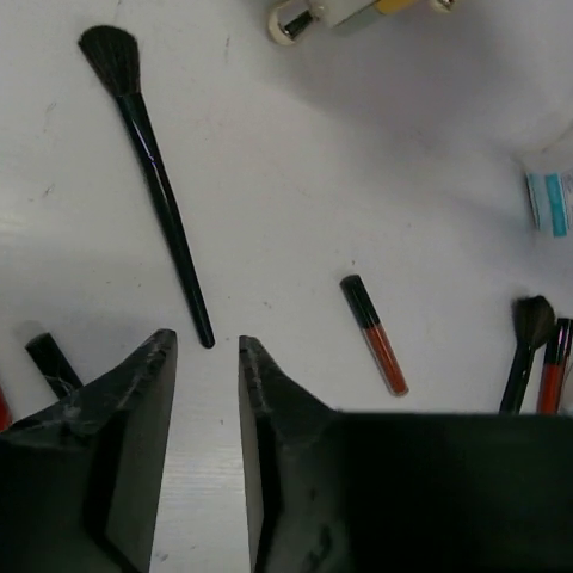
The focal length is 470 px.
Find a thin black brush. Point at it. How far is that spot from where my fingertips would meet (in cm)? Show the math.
Where the fingertips would meet: pixel (204, 343), depth ~ 14.9 cm
Thin black brush: pixel (531, 313), depth ~ 41.9 cm
Ahead = object depth - fingertip depth = 41.9 - 14.9 = 27.0 cm
Right of the fingertips ~ 28.4 cm
Down from the fingertips ~ 0.3 cm
Total distance = sqrt(ahead**2 + right**2 + down**2) = sqrt(27.0**2 + 28.4**2 + 0.3**2) = 39.2 cm
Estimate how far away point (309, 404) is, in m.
0.089
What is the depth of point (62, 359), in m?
0.227
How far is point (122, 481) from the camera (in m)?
0.080
